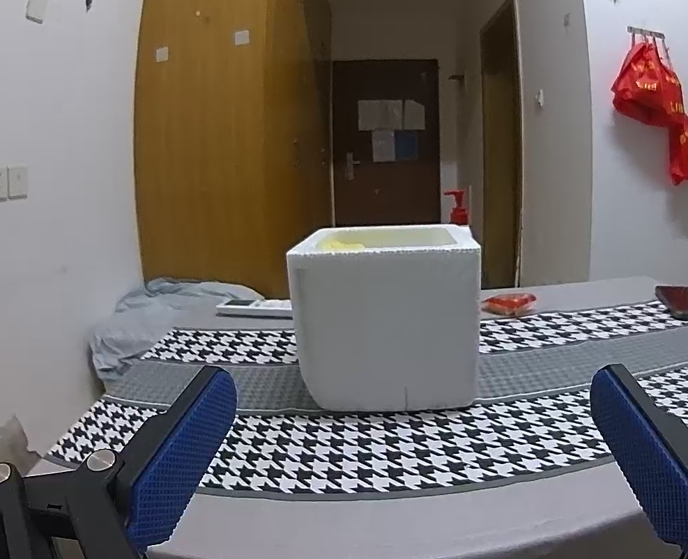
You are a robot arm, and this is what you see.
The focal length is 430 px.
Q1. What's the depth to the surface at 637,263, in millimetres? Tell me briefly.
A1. Relative to the camera, the surface at 637,263 sits at a depth of 1452 millimetres.

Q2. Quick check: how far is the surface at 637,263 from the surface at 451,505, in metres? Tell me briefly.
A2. As the crow flies, the surface at 637,263 to the surface at 451,505 is 1.635 metres.

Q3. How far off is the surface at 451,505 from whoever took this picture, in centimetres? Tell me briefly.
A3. The surface at 451,505 appears at a camera distance of 27.2 centimetres.

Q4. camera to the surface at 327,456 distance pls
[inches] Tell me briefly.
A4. The surface at 327,456 sits 13.6 inches from the camera.

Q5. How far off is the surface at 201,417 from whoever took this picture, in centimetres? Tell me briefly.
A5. The camera is separated from the surface at 201,417 by 9.8 centimetres.

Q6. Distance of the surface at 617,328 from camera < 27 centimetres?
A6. no

